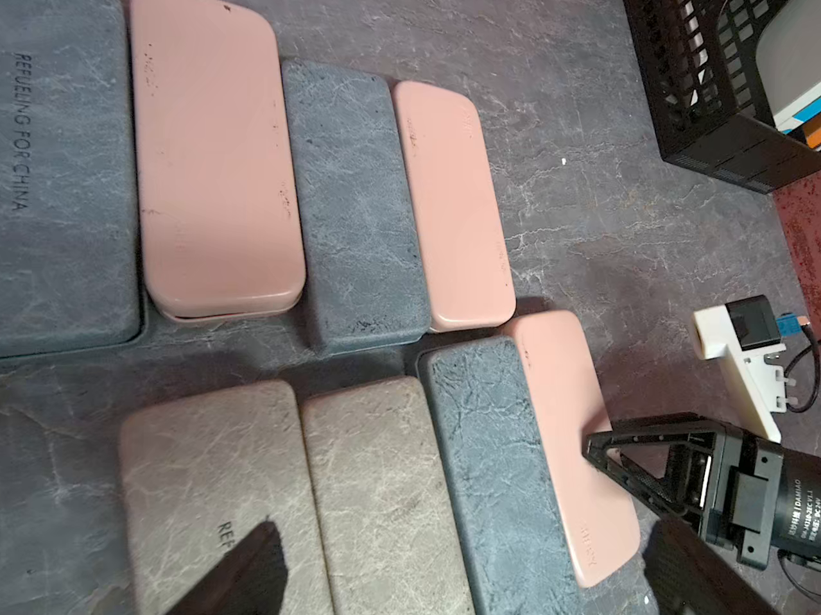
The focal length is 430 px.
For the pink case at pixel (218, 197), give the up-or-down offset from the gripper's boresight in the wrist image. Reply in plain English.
Offset is 1.3 inches up.
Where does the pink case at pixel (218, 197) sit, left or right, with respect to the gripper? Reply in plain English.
Left.
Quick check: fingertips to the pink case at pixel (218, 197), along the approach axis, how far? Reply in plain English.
About 5.7 inches, forward only.
